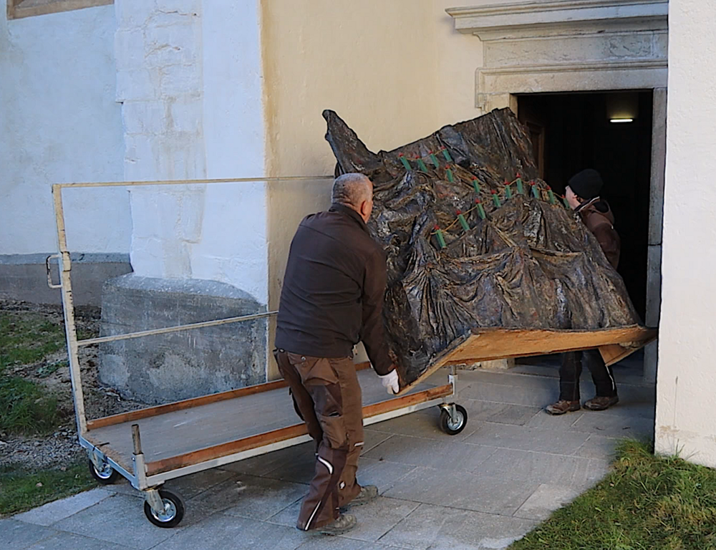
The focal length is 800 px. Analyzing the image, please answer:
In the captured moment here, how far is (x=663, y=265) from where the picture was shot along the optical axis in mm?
4363

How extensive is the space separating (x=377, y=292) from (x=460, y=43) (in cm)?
372

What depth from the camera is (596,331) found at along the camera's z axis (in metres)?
4.58

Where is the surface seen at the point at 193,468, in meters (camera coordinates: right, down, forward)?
(-0.80, 0.94, 3.91)

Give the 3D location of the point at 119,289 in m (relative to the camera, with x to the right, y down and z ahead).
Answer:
(-1.91, 0.12, 6.39)

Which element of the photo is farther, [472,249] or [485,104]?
[485,104]

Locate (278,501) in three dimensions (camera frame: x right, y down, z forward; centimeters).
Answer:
(-42, 120, 422)

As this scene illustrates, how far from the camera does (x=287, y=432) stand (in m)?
4.26

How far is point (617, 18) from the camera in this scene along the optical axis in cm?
600

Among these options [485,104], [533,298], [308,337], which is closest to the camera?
[308,337]

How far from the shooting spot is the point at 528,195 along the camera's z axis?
5012mm

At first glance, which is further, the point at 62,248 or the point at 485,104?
the point at 485,104

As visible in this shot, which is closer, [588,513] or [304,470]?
[588,513]

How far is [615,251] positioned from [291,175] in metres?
2.28

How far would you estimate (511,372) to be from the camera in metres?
6.80

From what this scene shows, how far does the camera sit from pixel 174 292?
6.05 m

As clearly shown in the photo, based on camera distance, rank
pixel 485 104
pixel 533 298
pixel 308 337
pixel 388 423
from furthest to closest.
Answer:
pixel 485 104 > pixel 388 423 > pixel 533 298 > pixel 308 337

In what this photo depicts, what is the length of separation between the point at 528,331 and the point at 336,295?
1.19m

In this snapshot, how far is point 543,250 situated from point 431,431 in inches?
56.4

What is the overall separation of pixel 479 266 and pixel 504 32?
2.84 m

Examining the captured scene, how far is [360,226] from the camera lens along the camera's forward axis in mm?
3775

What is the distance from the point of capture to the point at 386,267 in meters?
3.94

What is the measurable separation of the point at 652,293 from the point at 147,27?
4.29m
